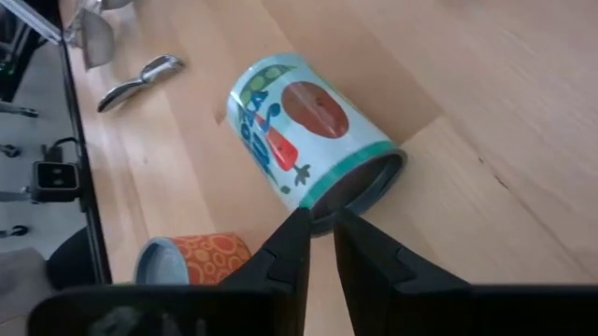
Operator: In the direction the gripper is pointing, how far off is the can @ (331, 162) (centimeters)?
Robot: 2.2 cm.
